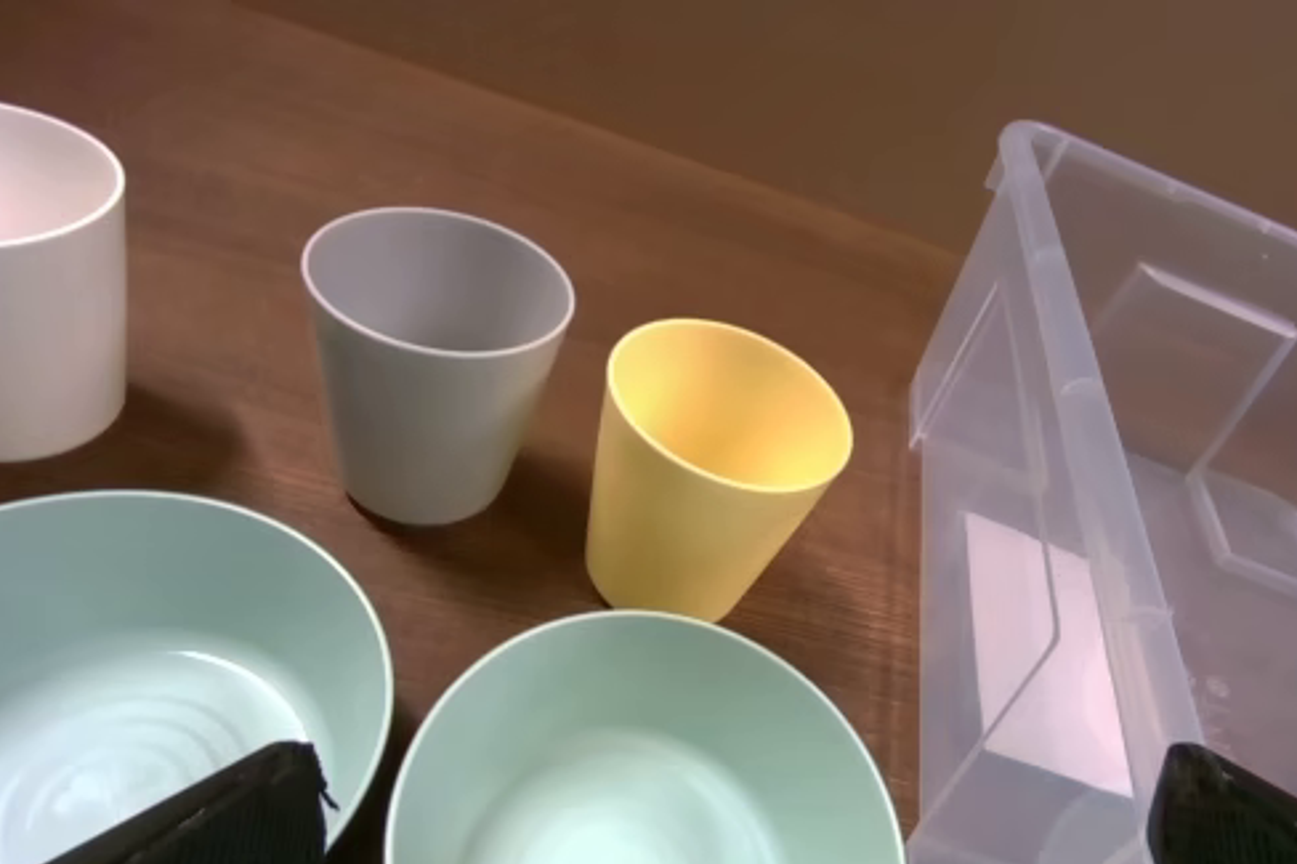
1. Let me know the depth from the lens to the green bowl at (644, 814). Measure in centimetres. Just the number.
24.2
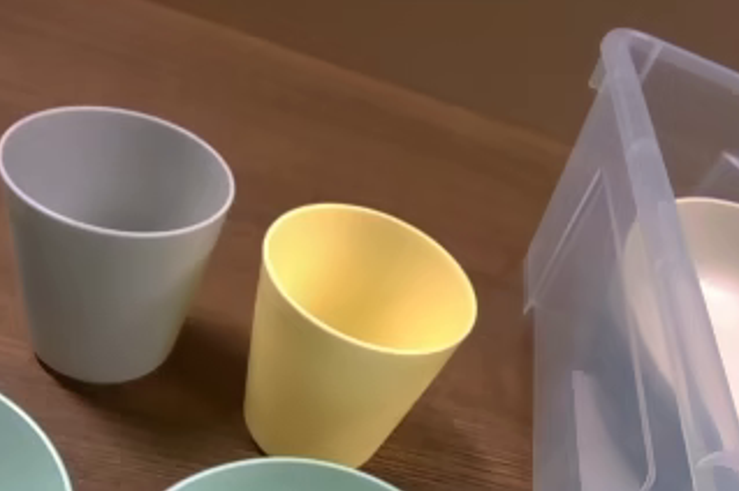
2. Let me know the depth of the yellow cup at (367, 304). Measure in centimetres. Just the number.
30.2
